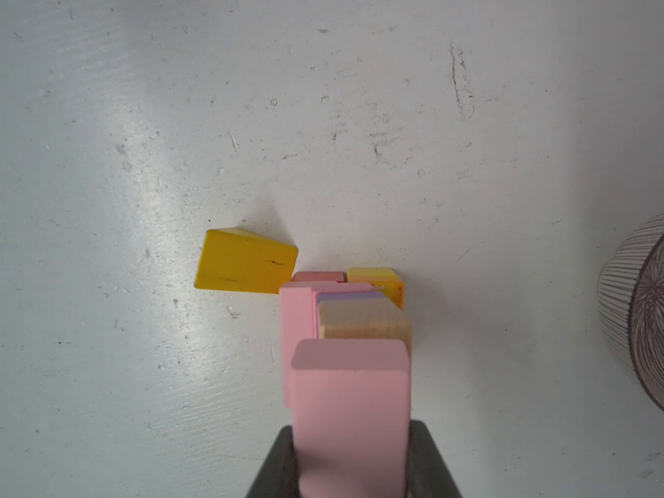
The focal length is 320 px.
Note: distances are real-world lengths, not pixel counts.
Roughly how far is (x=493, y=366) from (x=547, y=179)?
116 millimetres

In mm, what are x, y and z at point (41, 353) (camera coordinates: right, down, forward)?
(-186, 63, 210)

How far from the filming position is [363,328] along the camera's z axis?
0.102 meters

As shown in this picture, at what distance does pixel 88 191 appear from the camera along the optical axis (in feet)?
0.664

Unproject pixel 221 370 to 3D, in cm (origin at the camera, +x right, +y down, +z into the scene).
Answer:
(-7.1, 7.5, 20.8)

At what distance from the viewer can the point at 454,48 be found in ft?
0.631

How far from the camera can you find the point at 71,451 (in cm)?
21.3

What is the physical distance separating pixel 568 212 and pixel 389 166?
11.4 centimetres

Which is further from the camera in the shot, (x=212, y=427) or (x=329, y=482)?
(x=212, y=427)

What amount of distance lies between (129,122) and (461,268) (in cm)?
21.8

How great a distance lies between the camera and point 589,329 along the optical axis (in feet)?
0.658

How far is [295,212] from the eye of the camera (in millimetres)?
200

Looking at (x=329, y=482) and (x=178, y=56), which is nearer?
(x=329, y=482)

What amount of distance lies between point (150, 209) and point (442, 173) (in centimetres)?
18.1

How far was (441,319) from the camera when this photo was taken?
0.202m

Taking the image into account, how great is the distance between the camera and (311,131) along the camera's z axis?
0.647 ft
